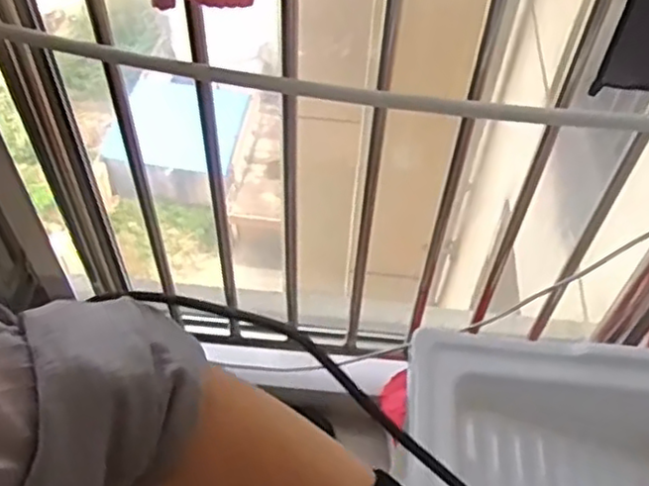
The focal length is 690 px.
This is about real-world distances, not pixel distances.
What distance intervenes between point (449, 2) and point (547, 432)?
2.679ft

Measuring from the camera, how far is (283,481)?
14.13 inches

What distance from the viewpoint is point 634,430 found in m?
0.80

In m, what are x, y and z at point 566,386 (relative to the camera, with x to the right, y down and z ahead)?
(0.266, 0.156, 0.757)

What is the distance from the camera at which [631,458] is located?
80.4 centimetres

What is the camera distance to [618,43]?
2.471ft

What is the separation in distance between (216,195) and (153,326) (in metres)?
0.70

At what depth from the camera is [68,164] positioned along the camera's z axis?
962 mm

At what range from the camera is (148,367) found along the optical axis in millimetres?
307

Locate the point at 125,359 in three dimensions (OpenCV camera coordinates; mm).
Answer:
(-84, 49, 300)

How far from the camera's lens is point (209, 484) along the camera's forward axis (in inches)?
13.84

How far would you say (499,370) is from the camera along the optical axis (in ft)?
2.47

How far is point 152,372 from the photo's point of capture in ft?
1.01

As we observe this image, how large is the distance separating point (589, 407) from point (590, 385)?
3.6 cm

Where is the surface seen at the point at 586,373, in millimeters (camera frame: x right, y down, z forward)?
(289, 142, 756)
